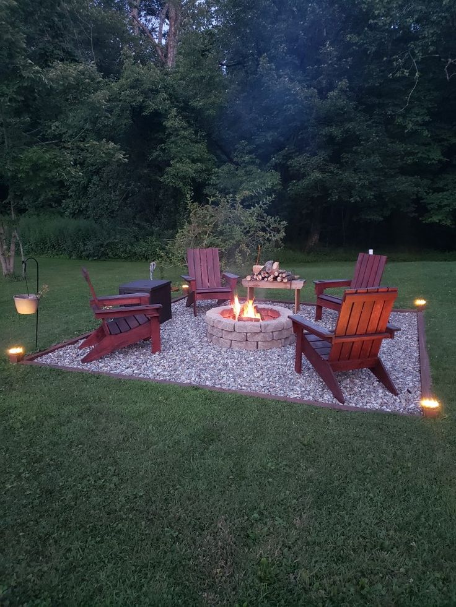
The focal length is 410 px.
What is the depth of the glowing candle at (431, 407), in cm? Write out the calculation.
Opposite edges: (420, 406), (441, 406)
Real size ~ 14.9 cm
Size in pixels = 441 - 420 = 21 px
Distance = focal length * real size / size in pixels = 410 * 14.9 / 21 = 290.9 cm
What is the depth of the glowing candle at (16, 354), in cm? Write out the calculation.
Opposite edges: (7, 354), (24, 354)
Real size ~ 17.1 cm
Size in pixels = 24 - 7 = 17 px
Distance = focal length * real size / size in pixels = 410 * 17.1 / 17 = 412.4 cm
